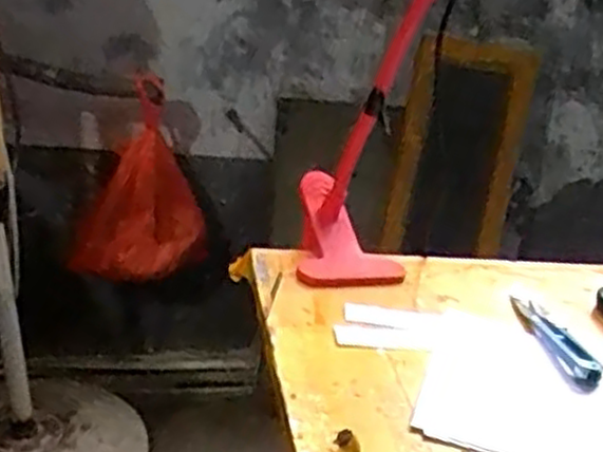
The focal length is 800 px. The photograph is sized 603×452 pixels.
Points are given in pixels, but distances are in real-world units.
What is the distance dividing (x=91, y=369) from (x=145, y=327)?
0.134 meters

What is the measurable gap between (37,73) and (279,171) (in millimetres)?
459

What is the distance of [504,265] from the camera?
22.28 inches

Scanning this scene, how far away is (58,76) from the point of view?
4.616 feet

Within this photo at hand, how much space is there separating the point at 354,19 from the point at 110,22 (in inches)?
16.97

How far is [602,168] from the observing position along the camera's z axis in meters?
1.671

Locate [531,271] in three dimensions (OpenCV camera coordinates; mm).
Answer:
(164, 33, 563)

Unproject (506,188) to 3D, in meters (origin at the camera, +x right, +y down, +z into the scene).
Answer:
(0.438, -0.080, 1.695)

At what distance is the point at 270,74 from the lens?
1.486 meters

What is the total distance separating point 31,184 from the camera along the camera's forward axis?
1486 millimetres

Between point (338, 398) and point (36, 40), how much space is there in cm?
117.1

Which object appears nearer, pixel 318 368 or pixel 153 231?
pixel 318 368

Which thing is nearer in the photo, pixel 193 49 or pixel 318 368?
pixel 318 368

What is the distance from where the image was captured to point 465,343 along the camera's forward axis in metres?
0.466

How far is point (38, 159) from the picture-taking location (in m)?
1.479

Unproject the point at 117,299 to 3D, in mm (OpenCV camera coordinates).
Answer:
(-366, 147, 1618)

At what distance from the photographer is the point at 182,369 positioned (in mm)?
1606

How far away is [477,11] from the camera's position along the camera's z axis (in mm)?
1572

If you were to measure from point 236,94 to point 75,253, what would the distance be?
419 mm

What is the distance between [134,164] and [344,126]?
39.3 cm

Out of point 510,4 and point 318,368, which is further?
point 510,4
